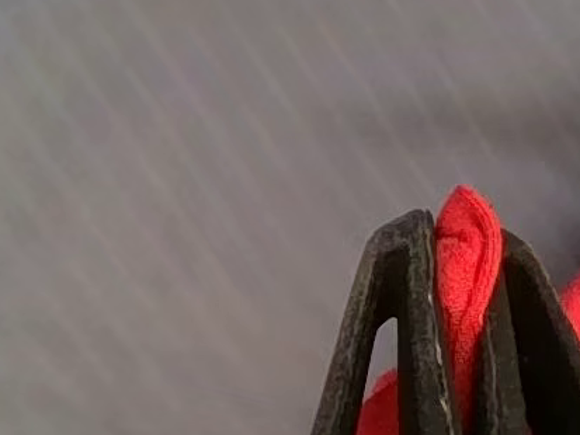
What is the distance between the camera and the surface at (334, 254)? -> 17.5 centimeters
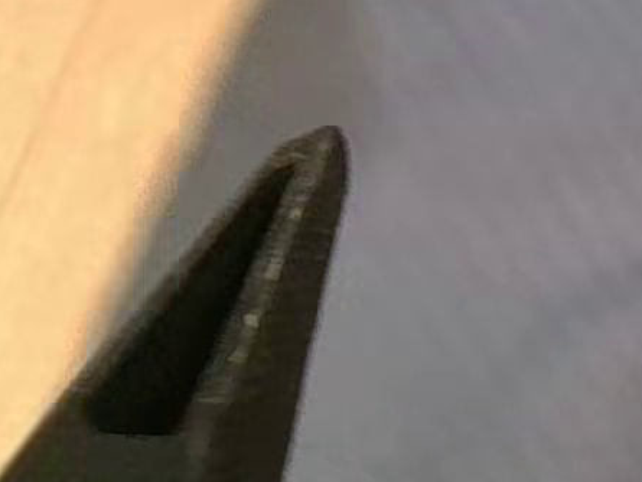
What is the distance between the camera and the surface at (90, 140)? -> 77.1 centimeters
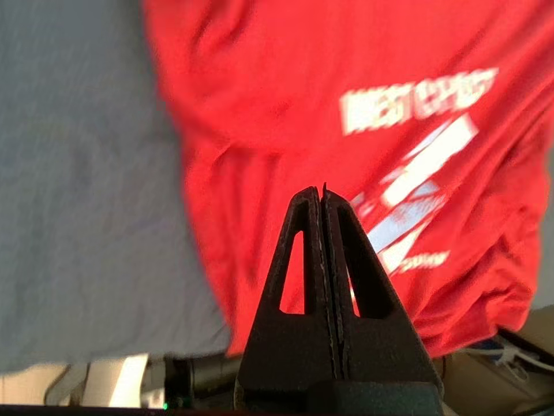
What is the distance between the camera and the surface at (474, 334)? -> 38.4 centimeters
